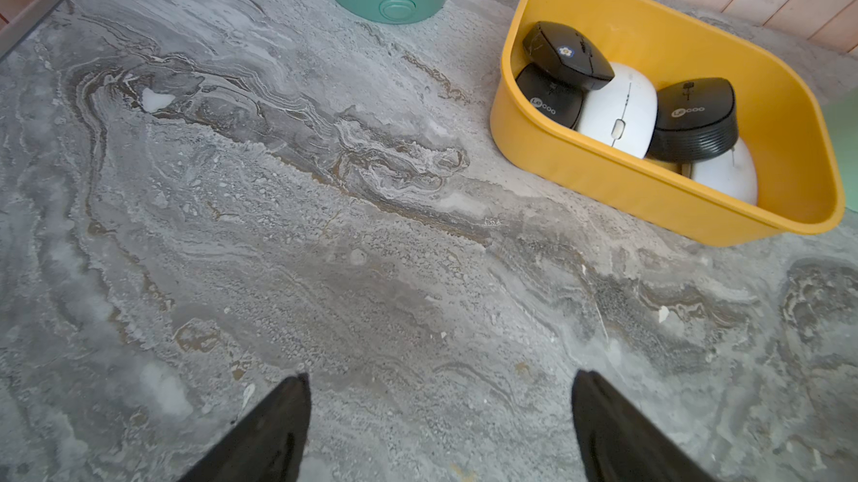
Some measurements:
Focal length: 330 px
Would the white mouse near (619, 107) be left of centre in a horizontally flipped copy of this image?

yes

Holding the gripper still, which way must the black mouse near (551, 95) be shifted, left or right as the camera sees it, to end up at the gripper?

left

